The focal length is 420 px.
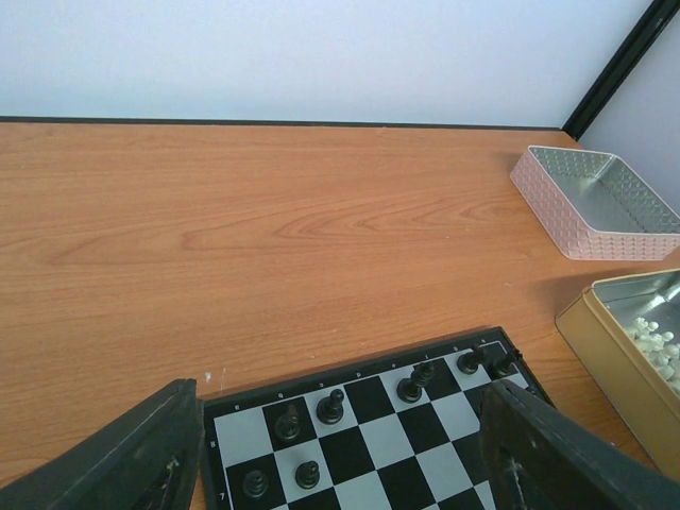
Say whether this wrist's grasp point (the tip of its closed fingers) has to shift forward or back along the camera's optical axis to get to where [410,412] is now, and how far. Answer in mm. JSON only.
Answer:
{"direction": "forward", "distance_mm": 218}

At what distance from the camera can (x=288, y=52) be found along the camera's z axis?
538 millimetres

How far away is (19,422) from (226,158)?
32.6 centimetres

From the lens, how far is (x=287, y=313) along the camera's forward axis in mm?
367

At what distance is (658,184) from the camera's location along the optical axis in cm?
69.6

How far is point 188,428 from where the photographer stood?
0.238 ft

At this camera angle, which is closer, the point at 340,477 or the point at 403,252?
the point at 340,477

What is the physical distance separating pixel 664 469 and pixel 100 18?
0.69 m

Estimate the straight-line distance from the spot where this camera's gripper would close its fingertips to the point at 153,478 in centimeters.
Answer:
4.5

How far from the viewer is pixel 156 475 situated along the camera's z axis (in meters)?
0.06

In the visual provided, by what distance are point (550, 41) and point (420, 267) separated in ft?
1.60

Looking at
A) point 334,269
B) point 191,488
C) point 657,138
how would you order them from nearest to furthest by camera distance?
point 191,488 → point 334,269 → point 657,138

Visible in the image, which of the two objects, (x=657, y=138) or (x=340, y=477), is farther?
(x=657, y=138)

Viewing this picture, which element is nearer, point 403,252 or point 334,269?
point 334,269

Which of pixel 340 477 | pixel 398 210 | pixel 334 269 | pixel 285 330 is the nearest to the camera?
pixel 340 477

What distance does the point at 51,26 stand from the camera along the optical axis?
435 millimetres

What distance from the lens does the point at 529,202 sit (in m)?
0.57

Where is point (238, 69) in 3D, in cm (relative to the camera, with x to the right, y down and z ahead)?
(-12.7, -24.1, 53.4)

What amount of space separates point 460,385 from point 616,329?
159 mm

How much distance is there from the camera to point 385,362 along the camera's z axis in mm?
337

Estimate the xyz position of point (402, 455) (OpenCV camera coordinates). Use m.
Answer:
(0.046, 0.140, 0.290)

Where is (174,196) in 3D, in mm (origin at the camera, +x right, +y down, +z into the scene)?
(-169, -63, 432)

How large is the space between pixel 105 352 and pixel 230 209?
0.19 metres

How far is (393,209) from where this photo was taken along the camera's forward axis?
1.636ft

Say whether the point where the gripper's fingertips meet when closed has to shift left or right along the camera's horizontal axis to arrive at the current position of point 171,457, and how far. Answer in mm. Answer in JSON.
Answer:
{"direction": "left", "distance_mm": 28}

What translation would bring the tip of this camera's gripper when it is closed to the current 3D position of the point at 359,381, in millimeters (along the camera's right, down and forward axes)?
(16, 62, 226)

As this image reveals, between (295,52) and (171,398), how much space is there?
0.55 m
